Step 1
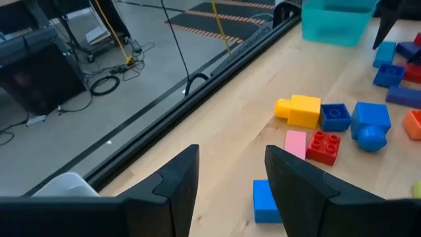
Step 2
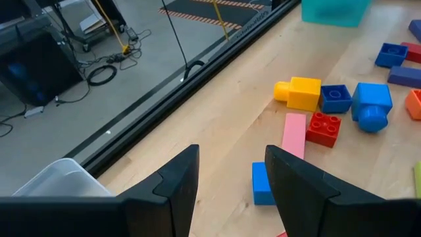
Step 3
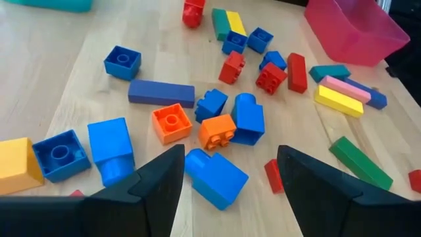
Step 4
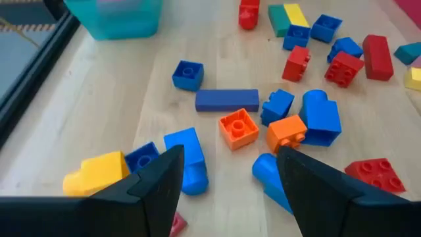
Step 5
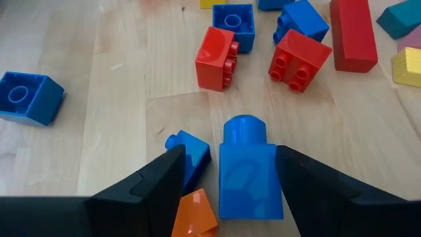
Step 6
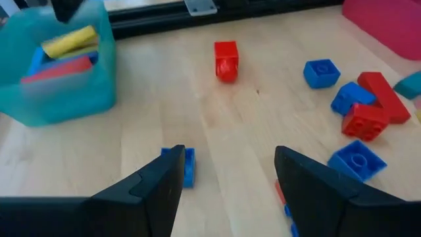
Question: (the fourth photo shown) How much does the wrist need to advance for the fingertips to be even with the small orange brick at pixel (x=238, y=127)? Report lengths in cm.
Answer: 11.6

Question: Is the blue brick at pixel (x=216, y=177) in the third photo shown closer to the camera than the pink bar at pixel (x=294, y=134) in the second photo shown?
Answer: yes

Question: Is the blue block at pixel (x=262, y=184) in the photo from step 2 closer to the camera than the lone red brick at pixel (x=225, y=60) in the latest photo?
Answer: yes

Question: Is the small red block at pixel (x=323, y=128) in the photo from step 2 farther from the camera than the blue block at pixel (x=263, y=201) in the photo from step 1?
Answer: yes

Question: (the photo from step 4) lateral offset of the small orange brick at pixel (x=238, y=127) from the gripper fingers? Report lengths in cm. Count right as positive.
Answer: 1.7

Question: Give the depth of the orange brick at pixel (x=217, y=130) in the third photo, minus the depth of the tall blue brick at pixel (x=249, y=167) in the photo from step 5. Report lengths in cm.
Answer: 10.4

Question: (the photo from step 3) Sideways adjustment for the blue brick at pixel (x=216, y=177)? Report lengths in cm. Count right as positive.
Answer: -0.6

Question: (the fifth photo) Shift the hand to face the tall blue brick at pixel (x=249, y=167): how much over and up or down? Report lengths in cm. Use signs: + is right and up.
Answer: 0.9, -0.5

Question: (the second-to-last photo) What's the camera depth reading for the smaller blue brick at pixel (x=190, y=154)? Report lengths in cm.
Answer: 11.4

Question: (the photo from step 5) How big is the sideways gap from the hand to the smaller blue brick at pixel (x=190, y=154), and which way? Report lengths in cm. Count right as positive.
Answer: -2.1

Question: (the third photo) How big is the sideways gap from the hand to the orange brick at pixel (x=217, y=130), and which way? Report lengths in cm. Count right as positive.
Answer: -0.5

